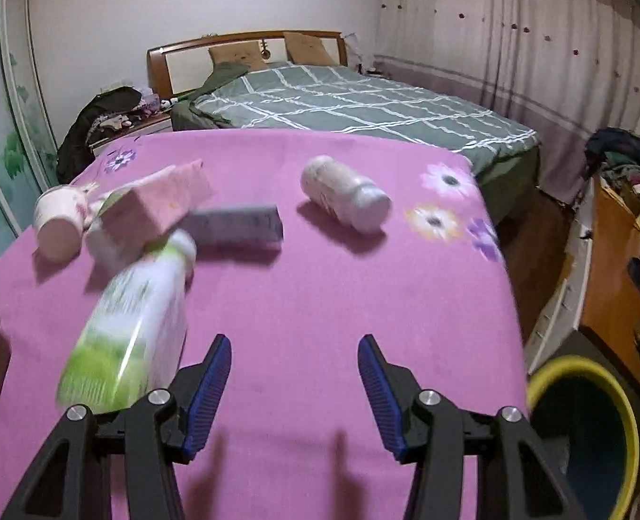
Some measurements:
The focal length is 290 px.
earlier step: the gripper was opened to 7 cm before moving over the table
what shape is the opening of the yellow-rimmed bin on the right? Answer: round
I need to know if the green bottle at (x=136, y=324) is closer than 22 cm to the camera. Write 1 for yes and 0 for no. Answer: 1
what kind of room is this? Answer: a bedroom
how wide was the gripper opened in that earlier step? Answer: it was opened to 7 cm.
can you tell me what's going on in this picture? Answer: two black gripper jaws with blue pads reach over a pink surface holding bottles, a cup and boxes, with a bed and curtains behind.
From where this photo was taken, how far away is the spot at (x=213, y=145)? Answer: Somewhere near 38.4 cm.
Say which is more distant from the camera: the spot at (x=379, y=227) or the spot at (x=102, y=313). Answer: The spot at (x=379, y=227) is deeper.
Depth-wise, how much farther is the spot at (x=378, y=65) than the spot at (x=424, y=371)? Answer: It's 272.4 cm deeper.
